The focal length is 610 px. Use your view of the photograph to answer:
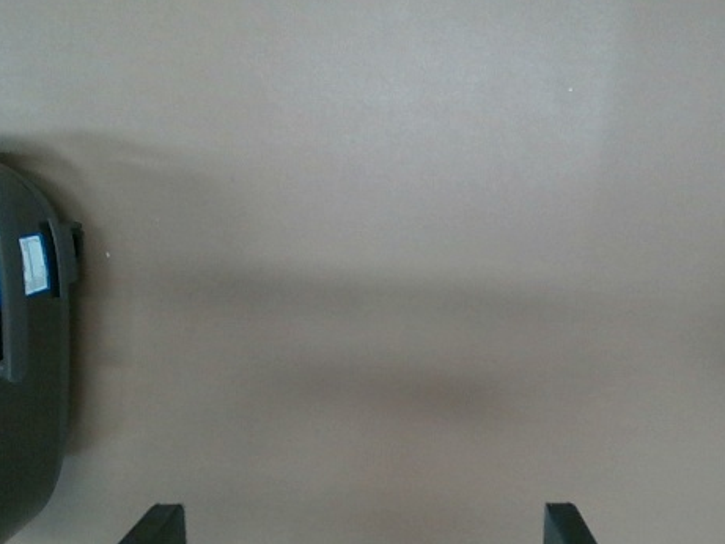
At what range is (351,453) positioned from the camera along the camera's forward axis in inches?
23.02

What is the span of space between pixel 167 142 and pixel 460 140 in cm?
26.0

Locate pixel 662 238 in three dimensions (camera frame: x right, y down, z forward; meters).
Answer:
(0.266, -0.030, 0.522)

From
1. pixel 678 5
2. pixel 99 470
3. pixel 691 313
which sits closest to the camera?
pixel 678 5

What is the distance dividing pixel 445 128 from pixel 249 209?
0.622 ft

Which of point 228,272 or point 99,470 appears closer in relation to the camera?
point 228,272

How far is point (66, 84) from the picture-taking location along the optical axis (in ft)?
1.837

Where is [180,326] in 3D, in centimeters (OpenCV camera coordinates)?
(-17.0, 5.1, 58.4)

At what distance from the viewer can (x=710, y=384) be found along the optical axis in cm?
53.6

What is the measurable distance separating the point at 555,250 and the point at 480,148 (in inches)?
4.44

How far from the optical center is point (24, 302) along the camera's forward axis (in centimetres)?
46.2

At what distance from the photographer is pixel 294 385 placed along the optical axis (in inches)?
22.85

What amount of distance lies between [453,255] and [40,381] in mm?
363

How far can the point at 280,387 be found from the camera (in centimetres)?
58.2

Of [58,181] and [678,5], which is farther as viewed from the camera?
[58,181]

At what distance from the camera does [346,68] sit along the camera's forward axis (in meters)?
0.531

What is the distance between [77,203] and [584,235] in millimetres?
460

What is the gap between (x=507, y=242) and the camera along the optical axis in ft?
1.765

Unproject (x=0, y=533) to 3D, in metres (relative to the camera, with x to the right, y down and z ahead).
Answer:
(-0.292, 0.212, 0.506)

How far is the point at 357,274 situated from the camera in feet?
1.828

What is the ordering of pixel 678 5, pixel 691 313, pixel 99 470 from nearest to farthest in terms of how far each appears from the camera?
pixel 678 5, pixel 691 313, pixel 99 470

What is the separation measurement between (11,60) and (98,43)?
0.265 feet

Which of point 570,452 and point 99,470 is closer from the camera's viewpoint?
point 570,452
